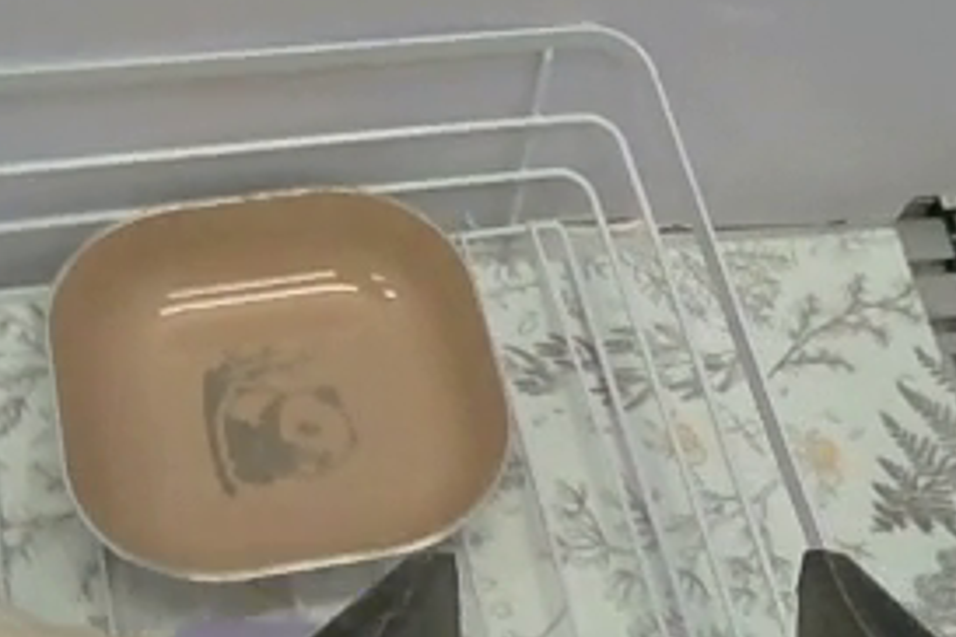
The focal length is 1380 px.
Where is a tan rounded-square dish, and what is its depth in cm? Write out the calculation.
Pixel: (274, 365)
Opposite edges: (61, 412), (492, 356)
Apparent size = sqrt((492 - 61)^2 + (412 - 356)^2) = 435 px
Physical size: about 14.3 cm
Depth = focal length * physical size / apparent size = 1380 * 14.3 / 435 = 45.4 cm
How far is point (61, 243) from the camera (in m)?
0.486
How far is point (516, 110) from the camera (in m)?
0.506
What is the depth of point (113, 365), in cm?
47.0
